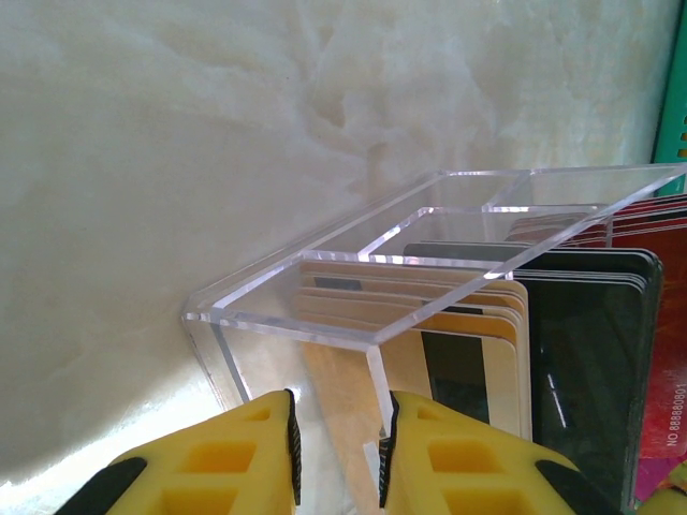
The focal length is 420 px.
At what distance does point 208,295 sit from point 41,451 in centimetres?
4.5

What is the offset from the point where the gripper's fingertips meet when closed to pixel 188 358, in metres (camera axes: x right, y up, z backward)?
(-0.036, 0.011, -0.007)

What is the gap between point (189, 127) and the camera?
91 mm

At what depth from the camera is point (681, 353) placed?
0.381ft

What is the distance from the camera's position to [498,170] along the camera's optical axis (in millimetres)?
173

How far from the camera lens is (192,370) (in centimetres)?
10.2

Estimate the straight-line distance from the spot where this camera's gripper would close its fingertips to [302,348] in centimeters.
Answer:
3.0

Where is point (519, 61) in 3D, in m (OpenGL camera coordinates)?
(0.073, 0.080, -0.167)

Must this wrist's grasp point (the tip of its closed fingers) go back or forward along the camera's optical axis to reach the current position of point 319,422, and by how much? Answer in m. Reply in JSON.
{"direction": "forward", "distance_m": 0.039}

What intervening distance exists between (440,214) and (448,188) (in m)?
0.01

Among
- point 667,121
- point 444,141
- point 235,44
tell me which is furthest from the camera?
point 667,121

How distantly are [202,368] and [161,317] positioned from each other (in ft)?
0.06

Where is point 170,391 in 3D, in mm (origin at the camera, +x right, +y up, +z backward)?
(-39, -31, -99)

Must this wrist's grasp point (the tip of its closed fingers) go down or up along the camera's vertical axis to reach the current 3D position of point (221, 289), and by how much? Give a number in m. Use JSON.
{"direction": "up", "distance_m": 0.027}

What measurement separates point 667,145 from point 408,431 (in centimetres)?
32.7

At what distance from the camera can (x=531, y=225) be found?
0.10 metres

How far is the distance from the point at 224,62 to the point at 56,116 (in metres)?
0.04

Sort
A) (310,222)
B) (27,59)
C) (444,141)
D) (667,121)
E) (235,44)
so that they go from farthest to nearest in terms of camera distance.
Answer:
(667,121), (444,141), (310,222), (235,44), (27,59)

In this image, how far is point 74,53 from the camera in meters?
0.07

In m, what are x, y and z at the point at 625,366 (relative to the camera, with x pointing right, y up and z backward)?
(0.062, -0.022, -0.089)

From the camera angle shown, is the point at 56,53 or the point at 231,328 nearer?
the point at 56,53

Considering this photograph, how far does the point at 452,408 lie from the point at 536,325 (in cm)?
2.7

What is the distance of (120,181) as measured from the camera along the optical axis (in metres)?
0.08

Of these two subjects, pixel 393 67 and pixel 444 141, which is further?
pixel 444 141

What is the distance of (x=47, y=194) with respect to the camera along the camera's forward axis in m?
0.08

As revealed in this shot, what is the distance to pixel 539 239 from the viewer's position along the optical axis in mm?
95

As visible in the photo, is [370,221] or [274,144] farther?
[370,221]
